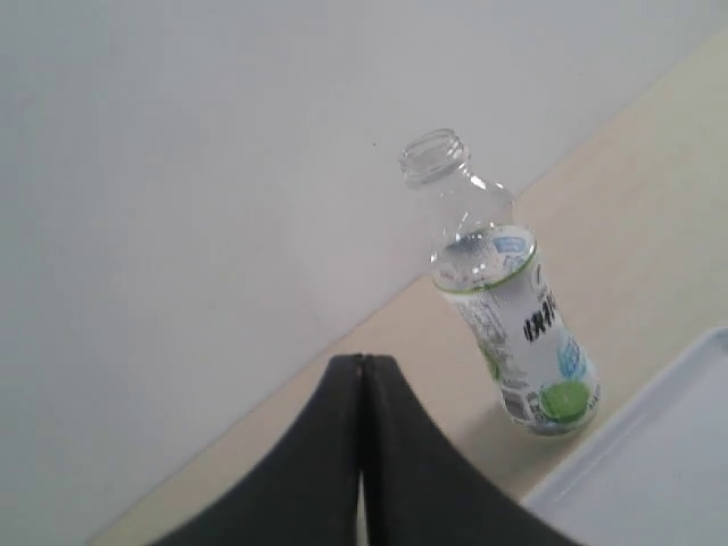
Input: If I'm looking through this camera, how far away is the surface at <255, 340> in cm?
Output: 56.3
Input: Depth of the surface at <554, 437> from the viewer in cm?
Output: 38.5
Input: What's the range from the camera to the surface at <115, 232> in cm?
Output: 47.9
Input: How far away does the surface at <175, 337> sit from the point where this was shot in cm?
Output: 52.4
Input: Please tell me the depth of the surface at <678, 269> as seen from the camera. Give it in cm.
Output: 46.7
